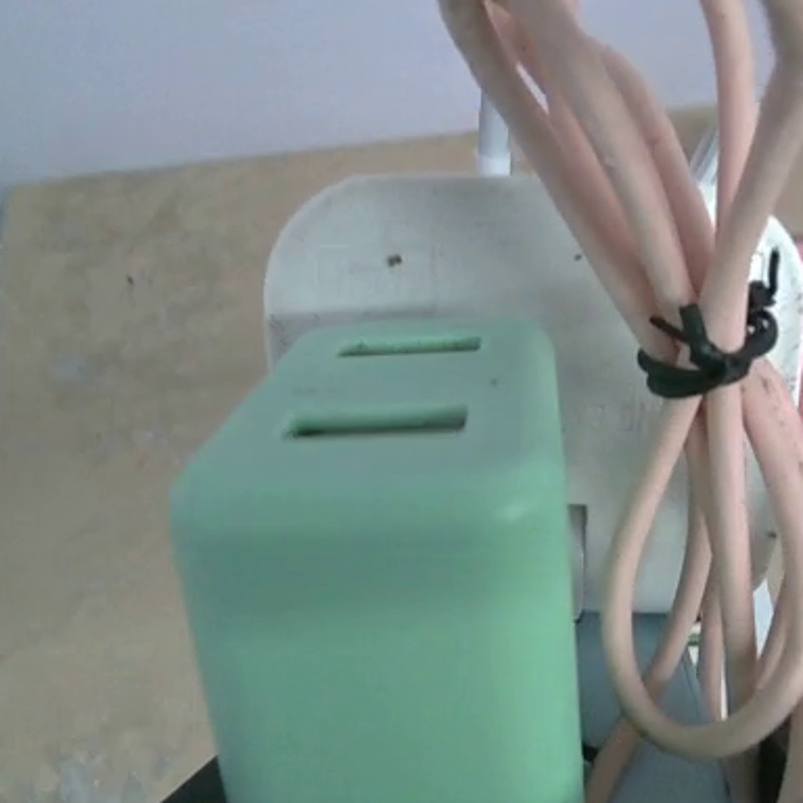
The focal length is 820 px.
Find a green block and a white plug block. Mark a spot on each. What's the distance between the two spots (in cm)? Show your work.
Green block: pixel (369, 517), depth: about 5.3 cm
White plug block: pixel (383, 245), depth: about 9.9 cm
Gap across the image: about 3.0 cm
Depth gap = 9.9 - 5.3 = 4.6 cm
Distance = sqrt(gap across the image^2 + depth gap^2) = sqrt(3.0^2 + 4.6^2) = 5.5 cm
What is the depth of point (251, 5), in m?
0.419
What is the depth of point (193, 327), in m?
0.428
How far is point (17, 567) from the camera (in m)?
0.359
